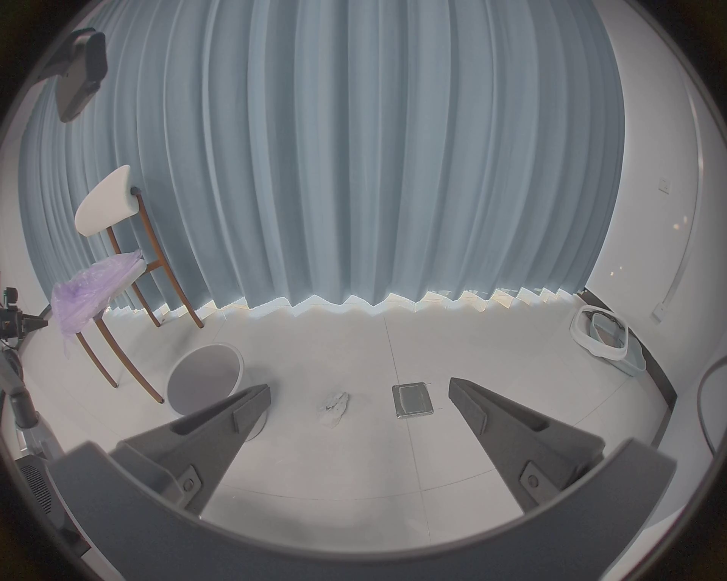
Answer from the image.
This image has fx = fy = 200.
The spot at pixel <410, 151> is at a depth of 0.575 metres.
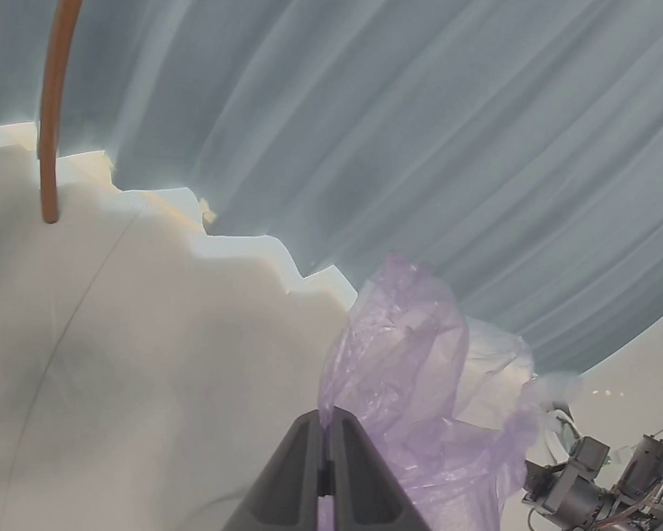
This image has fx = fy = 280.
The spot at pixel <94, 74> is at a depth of 0.294 metres.
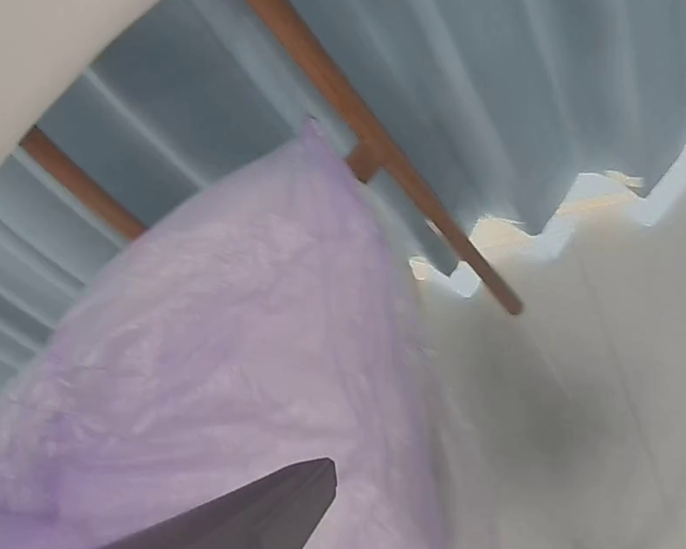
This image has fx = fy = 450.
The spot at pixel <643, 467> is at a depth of 0.437 metres.
